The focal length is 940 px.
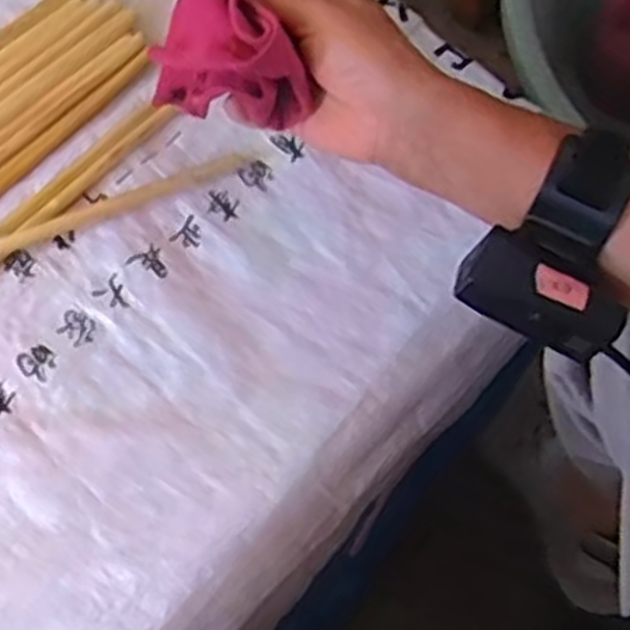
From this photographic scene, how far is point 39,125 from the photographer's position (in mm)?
578

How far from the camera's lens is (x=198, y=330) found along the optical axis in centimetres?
54.5

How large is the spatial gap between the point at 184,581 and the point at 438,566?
31.1 centimetres

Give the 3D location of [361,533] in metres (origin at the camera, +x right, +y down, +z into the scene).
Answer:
(0.028, 0.132, 0.584)

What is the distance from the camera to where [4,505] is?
50.6 cm

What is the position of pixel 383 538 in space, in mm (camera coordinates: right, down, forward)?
(53, 171, 741)

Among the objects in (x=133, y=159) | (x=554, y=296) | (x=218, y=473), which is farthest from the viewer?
(x=133, y=159)

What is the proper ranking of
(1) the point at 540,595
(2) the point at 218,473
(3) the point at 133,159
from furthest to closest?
(1) the point at 540,595
(3) the point at 133,159
(2) the point at 218,473

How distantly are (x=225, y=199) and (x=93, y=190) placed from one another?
0.267ft

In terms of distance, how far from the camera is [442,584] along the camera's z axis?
743mm

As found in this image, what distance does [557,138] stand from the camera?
1.312 feet

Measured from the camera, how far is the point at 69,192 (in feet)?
1.864

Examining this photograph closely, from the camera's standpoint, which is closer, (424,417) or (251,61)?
(251,61)

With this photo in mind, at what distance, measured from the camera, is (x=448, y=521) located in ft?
2.432

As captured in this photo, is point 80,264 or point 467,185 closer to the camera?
point 467,185

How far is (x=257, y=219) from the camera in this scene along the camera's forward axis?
1.876 feet

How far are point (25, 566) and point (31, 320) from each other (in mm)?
137

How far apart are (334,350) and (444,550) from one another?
27.7 cm

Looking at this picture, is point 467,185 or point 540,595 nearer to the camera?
point 467,185

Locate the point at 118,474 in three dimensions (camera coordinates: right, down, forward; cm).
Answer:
(-10.5, 8.5, 51.4)

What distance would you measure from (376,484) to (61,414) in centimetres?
18.0

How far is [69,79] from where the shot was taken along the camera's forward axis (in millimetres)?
587

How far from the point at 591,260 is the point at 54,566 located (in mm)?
307
